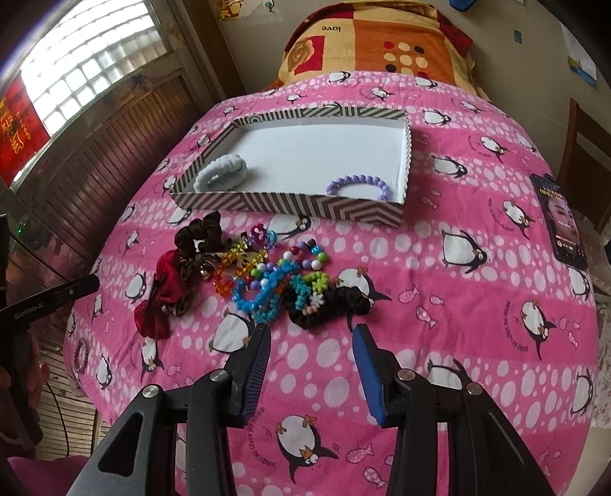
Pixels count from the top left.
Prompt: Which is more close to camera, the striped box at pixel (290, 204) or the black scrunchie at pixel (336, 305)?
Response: The black scrunchie.

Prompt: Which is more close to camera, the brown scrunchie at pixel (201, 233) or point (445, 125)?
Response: The brown scrunchie at pixel (201, 233).

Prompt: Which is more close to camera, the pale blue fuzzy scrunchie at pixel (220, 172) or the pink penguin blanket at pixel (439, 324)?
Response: The pink penguin blanket.

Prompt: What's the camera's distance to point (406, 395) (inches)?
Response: 2.6 inches.

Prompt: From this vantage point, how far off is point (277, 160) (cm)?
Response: 33.0 centimeters.

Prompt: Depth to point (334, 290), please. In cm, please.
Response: 19.5 centimeters.

